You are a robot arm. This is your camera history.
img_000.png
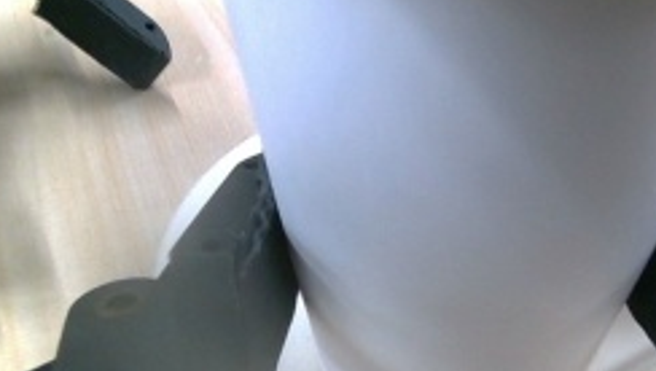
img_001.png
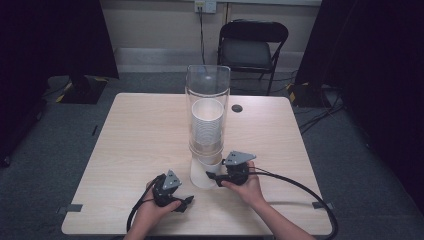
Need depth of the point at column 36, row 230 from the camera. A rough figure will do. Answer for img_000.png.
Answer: ~18 cm
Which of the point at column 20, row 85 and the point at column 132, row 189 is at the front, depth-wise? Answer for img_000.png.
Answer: the point at column 132, row 189
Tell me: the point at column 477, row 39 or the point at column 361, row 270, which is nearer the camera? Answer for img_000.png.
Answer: the point at column 477, row 39
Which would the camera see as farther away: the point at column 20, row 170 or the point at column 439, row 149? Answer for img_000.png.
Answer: the point at column 20, row 170
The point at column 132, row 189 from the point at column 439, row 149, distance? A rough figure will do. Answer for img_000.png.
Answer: ~15 cm
